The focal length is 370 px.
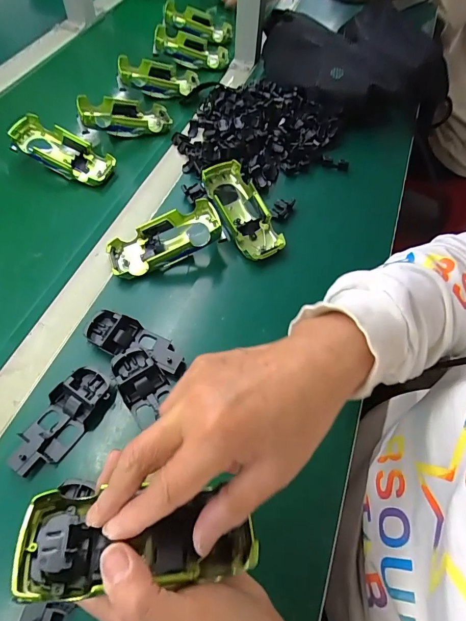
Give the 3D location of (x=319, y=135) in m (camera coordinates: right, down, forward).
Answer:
(0.129, -0.259, 0.552)

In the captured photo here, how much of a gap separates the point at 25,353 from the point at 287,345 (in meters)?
0.282

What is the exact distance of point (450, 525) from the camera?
0.725 ft

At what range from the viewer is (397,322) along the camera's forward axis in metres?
0.249

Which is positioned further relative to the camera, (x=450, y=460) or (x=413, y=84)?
(x=413, y=84)

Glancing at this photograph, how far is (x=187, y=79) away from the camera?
0.664 metres

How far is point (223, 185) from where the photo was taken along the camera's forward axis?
487mm

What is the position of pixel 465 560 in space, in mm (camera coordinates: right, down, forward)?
(129, 139, 208)

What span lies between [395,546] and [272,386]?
0.615ft

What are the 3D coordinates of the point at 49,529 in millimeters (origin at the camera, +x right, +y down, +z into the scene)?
(-105, 125, 213)

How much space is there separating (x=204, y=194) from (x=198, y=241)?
0.079 metres

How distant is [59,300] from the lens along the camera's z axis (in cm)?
40.5

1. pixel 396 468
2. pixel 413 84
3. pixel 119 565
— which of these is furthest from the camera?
pixel 413 84

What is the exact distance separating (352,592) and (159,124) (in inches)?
25.16

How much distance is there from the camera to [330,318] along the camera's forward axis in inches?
9.97

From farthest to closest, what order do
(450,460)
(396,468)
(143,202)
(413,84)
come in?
(413,84)
(143,202)
(396,468)
(450,460)

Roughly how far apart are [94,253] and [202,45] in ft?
1.683

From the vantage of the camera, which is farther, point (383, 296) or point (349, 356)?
point (383, 296)

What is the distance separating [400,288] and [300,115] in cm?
41.9

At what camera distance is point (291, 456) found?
20.3cm

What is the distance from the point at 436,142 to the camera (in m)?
0.888

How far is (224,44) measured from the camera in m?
0.747

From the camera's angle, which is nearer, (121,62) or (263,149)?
(263,149)
